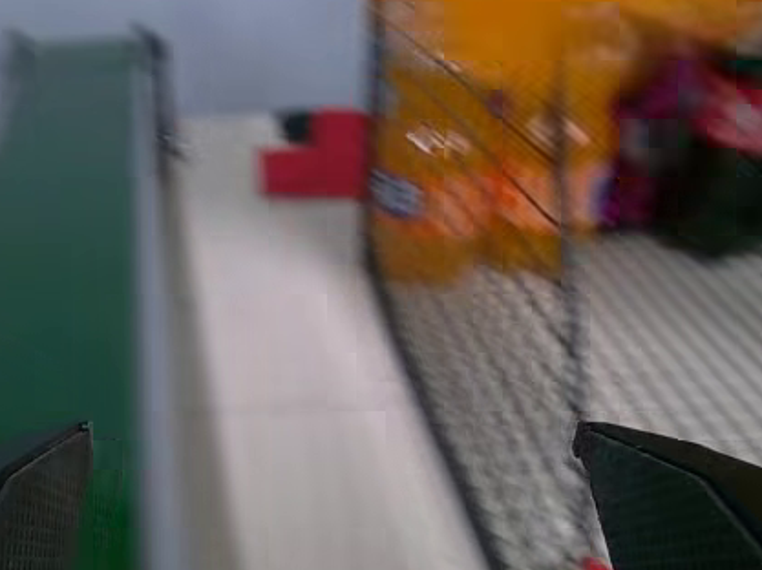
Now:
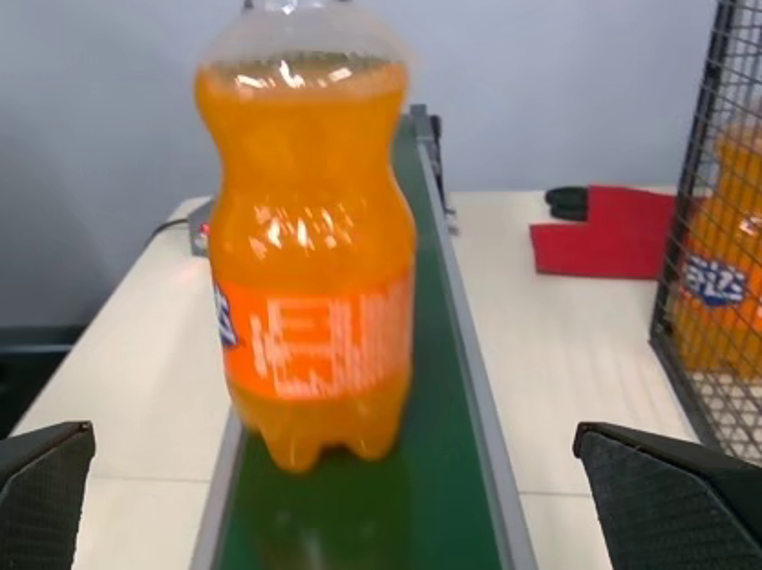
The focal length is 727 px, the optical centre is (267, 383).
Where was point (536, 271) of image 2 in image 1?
[262, 195]
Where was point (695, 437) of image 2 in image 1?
[392, 344]
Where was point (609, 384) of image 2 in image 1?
[321, 302]
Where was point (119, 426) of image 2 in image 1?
out of view
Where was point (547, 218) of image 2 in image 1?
[276, 141]
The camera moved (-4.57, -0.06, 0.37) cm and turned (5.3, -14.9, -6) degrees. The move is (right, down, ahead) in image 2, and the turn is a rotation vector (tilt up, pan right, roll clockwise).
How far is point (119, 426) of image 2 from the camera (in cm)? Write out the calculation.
Match in image 1: out of view, so can't triangulate
Depth ~ 41.2 cm
